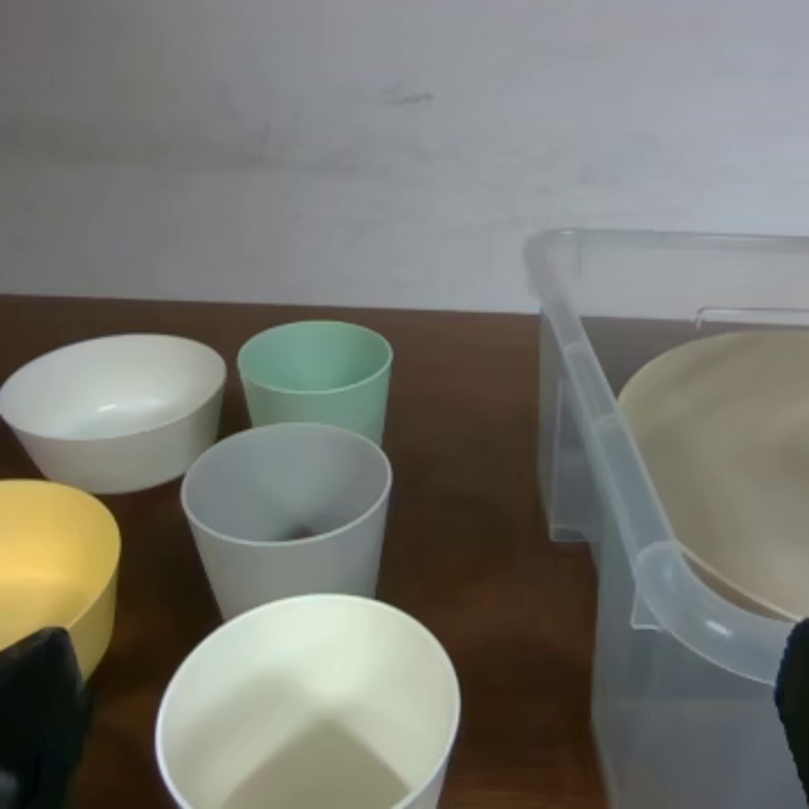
<question>How wide is the white bowl at pixel (111, 403) where the fingers would close on it?</question>
<answer>11.2 centimeters</answer>
<question>which one is more distant the white cup at pixel (311, 697) or the white bowl at pixel (111, 403)</question>
<answer>the white bowl</answer>
